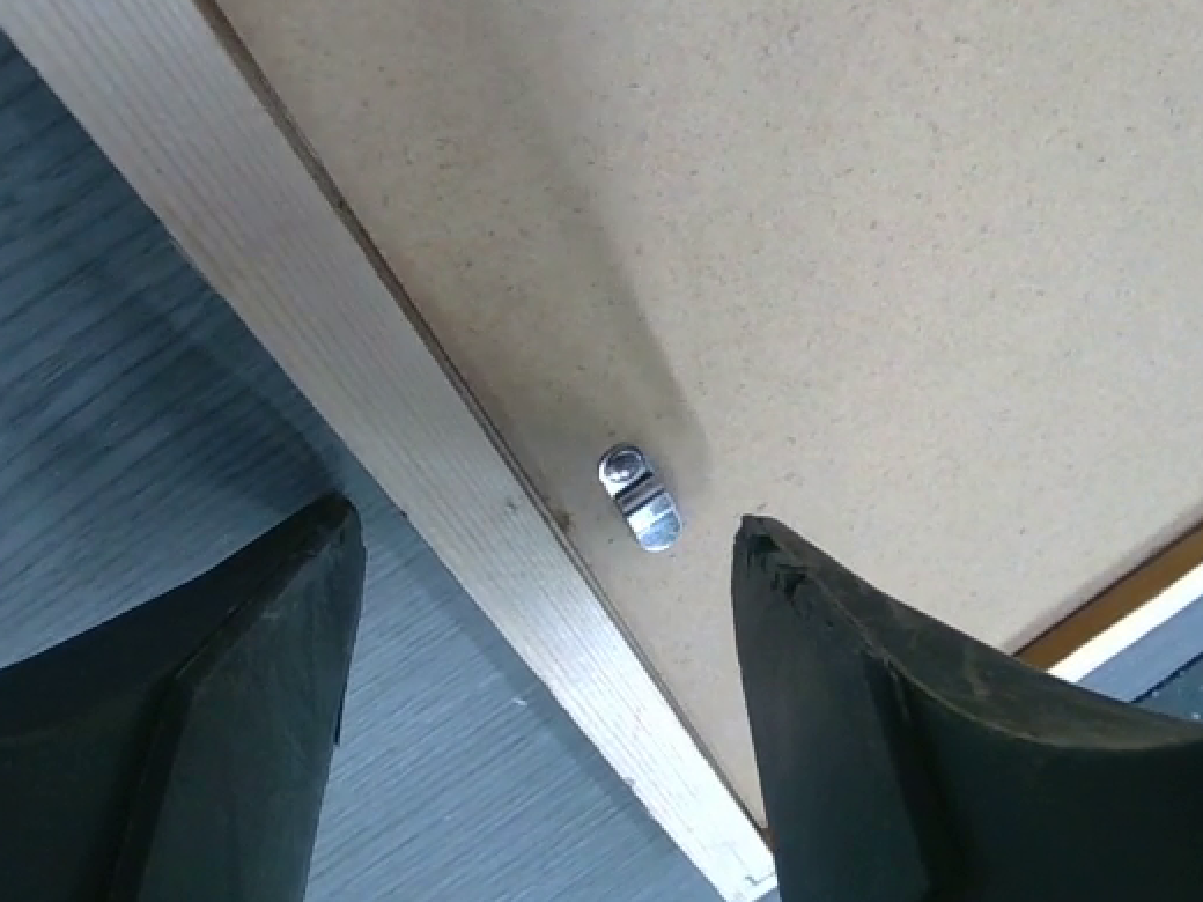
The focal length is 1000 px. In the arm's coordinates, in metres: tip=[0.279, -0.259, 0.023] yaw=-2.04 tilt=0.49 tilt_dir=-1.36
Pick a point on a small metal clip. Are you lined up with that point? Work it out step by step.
Small metal clip: at (628, 479)
Spot straight below the gripper: (536, 529)
Gap right in the picture ≈ 0.016 m
Gap up in the picture ≈ 0.004 m
Picture right, in the arm's axes = (cos(yaw), sin(yaw)) = (cos(-2.04), sin(-2.04)) = (-0.452, -0.892)
Picture up, in the arm's axes = (-sin(yaw), cos(yaw)) = (0.892, -0.452)
Move = gap right × picture right + gap up × picture up = 0.016 × (-0.452, -0.892) + 0.004 × (0.892, -0.452) = (-0.004, -0.016) m
New position = tip + move = (0.279, -0.259) + (-0.004, -0.016) = (0.275, -0.275) m
Distance to move = √((-0.004)² + (-0.016)²) = 0.016 m
Lined up (within 0.02 m)? 0.016 < 0.02, so yes
